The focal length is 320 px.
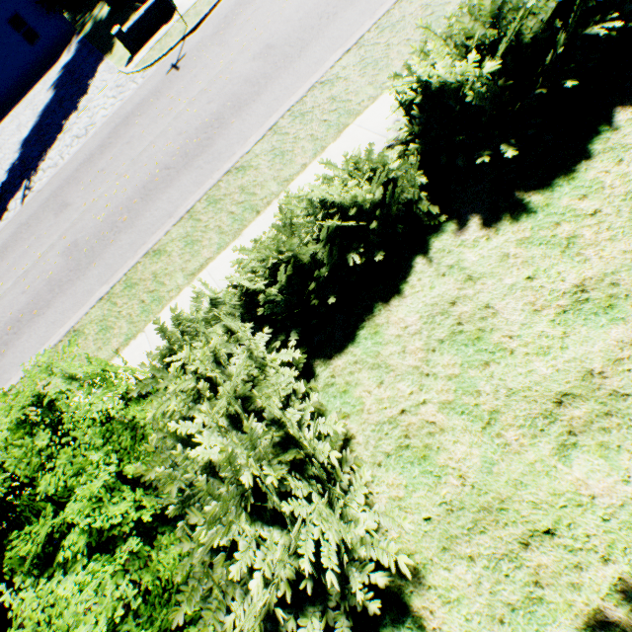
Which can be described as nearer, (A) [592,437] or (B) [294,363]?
(A) [592,437]

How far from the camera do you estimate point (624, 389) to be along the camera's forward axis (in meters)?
3.07

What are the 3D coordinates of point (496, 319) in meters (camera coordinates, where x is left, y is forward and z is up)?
(-2.16, 3.79, -0.04)

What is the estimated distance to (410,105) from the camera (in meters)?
4.70

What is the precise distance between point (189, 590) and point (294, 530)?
100cm

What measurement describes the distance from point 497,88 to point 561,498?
4.67 metres

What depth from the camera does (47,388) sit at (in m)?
6.99

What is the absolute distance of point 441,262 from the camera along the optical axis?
4.35 m

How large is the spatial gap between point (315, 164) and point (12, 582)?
9.13m

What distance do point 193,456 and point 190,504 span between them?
85cm

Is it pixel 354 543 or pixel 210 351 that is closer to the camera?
pixel 354 543

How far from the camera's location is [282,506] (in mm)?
2982

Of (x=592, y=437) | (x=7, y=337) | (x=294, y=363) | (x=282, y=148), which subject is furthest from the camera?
(x=7, y=337)

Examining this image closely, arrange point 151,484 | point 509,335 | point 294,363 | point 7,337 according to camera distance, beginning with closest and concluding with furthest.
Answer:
1. point 509,335
2. point 294,363
3. point 151,484
4. point 7,337

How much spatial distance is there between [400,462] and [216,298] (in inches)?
127

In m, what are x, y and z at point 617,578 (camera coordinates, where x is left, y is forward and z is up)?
(-2.52, 2.64, -2.19)

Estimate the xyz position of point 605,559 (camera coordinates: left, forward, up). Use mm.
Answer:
(-2479, 2703, -2082)

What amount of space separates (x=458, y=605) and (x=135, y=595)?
305 cm

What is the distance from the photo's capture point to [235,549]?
3.05m

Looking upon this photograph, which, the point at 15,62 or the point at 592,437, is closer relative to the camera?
the point at 592,437

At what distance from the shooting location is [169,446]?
13.7ft

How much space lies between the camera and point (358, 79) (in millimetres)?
6527

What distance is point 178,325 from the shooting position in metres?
4.33
